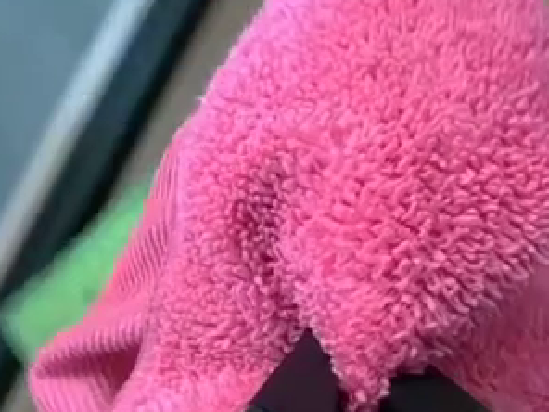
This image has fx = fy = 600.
What's the depth of the spot at pixel [314, 398] in this frame, in m?
Approximately 0.075 m.

Report the depth value at the spot at pixel [13, 390]. Answer in m.
Around 0.238 m.

The spot at pixel [510, 190] is how far from the camera, in m?
It's 0.086 m away.

Is the spot at pixel [323, 336] at less than 0.2 m from the camera?
Yep

Estimate how far from the lens the spot at pixel [444, 141] is. Answer in m.
The depth is 0.089 m.

Is the spot at pixel [115, 84] at less than 0.32 m from the camera?
Yep

I want to know how far the spot at pixel [290, 93] is from the spot at pixel [314, 398]. Answer in m.
The distance is about 0.049 m.

Along the viewing direction, how far away is the spot at pixel [290, 93], in m?
Looks like 0.099 m.

